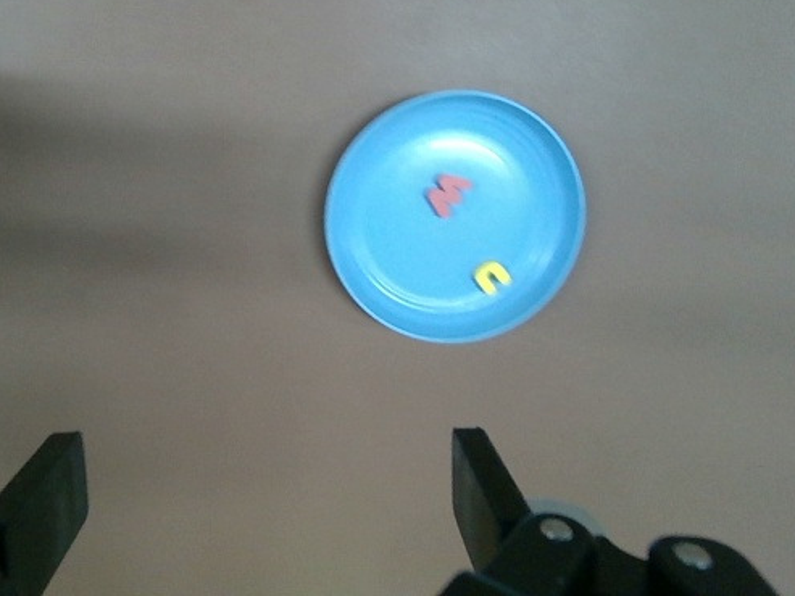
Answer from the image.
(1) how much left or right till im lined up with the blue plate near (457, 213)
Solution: Roughly 0.129 meters right for the blue plate near (457, 213).
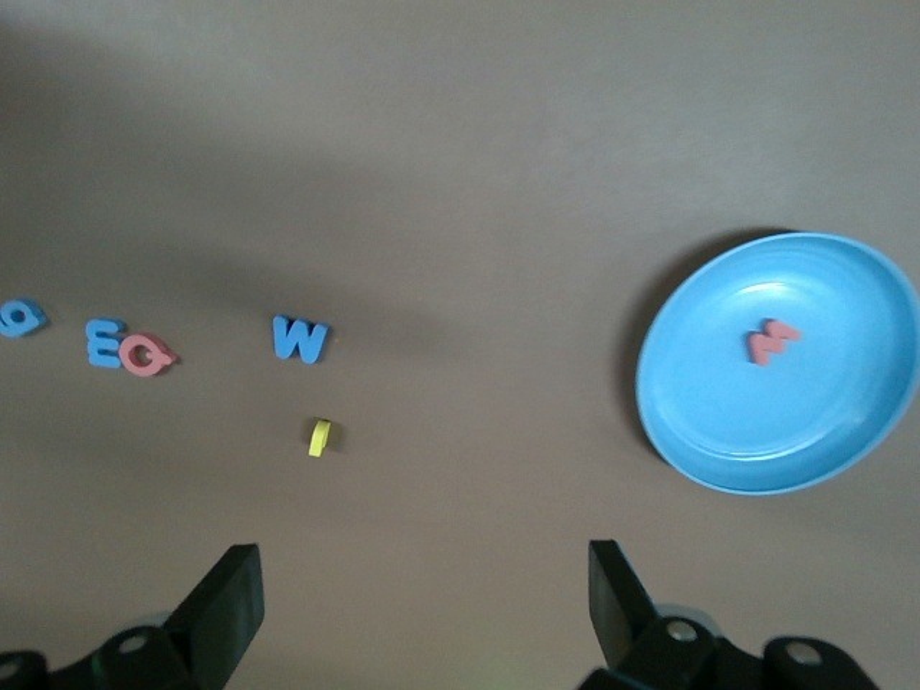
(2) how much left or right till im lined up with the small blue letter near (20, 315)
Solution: Roughly 0.316 meters left for the small blue letter near (20, 315).
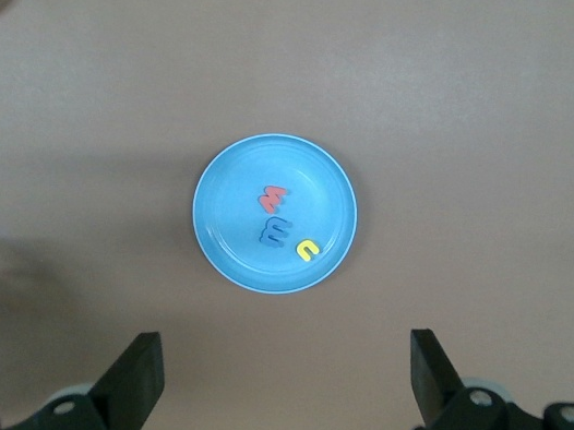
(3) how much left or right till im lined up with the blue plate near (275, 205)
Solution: Roughly 0.035 meters left for the blue plate near (275, 205).
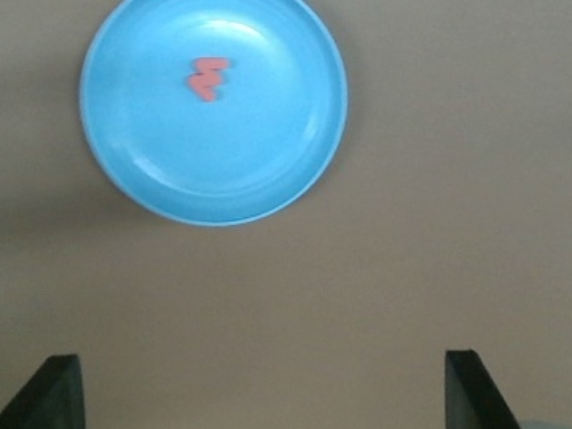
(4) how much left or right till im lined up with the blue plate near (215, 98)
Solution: Roughly 0.057 meters left for the blue plate near (215, 98).
